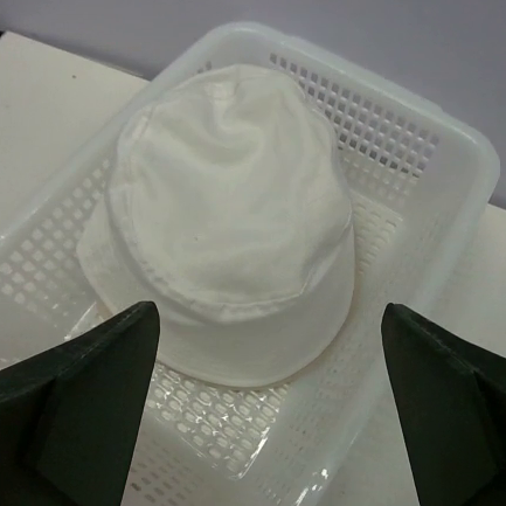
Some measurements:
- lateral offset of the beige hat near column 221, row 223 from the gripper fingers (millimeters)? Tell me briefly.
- Maybe 24 mm to the left.
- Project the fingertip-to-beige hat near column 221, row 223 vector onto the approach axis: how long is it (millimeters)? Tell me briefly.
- Approx. 95 mm.
